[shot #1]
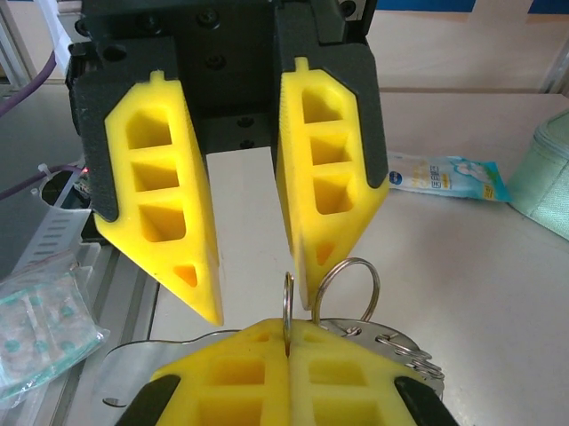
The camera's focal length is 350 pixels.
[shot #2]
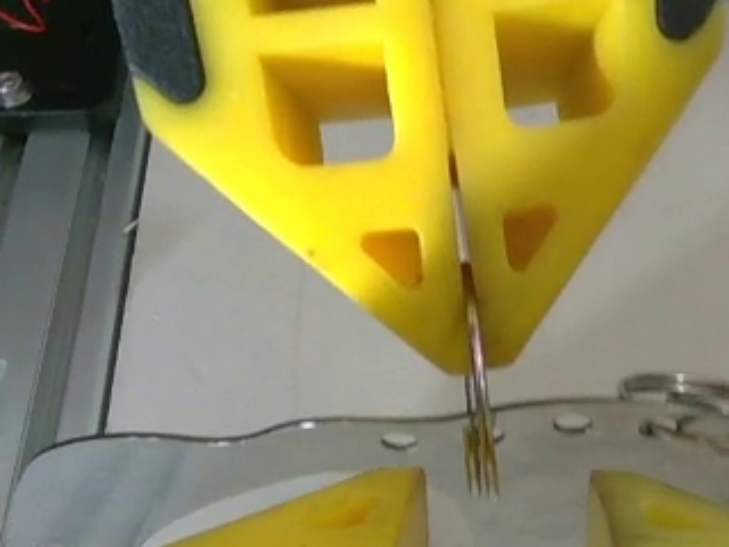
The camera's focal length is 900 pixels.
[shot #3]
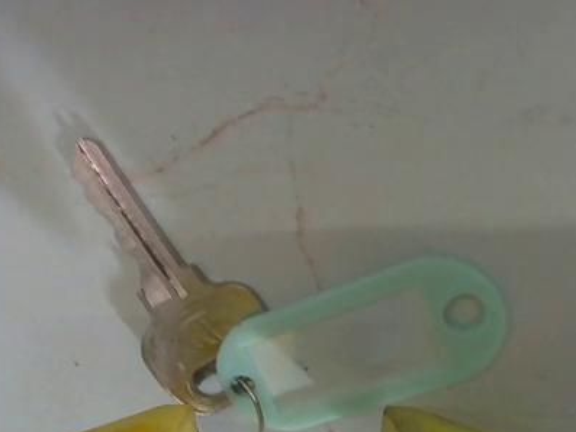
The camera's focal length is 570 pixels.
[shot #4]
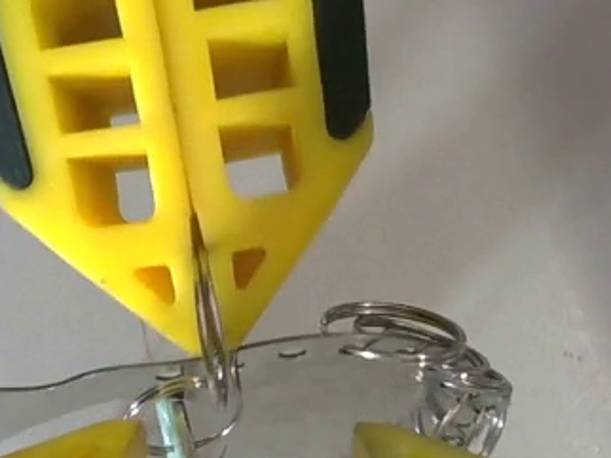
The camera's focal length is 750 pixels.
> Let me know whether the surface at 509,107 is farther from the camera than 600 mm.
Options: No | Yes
No
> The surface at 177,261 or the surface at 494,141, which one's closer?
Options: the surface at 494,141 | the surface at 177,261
the surface at 177,261
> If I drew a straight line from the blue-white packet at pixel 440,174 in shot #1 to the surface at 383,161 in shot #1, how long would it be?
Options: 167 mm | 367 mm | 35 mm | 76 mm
367 mm
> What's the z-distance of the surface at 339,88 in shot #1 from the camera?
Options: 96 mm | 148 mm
96 mm
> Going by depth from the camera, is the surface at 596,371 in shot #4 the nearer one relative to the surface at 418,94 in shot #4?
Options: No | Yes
Yes
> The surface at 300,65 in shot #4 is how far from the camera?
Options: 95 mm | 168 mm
95 mm
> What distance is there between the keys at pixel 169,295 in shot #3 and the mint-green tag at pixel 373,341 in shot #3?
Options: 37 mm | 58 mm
37 mm
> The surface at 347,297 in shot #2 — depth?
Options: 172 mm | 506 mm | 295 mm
295 mm
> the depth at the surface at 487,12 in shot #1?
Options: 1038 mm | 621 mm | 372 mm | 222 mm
621 mm
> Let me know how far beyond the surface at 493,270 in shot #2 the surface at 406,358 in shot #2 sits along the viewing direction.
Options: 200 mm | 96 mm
200 mm
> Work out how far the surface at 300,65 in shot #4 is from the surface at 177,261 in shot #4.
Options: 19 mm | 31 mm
31 mm
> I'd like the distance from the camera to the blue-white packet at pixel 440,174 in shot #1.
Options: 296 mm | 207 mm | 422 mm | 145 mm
422 mm
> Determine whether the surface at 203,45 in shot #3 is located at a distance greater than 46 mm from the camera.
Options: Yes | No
Yes
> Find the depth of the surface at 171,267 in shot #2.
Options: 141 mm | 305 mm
305 mm
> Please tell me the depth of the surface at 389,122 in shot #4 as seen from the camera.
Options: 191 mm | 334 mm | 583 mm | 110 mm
334 mm
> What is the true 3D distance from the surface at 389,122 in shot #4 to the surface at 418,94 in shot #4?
21 mm.
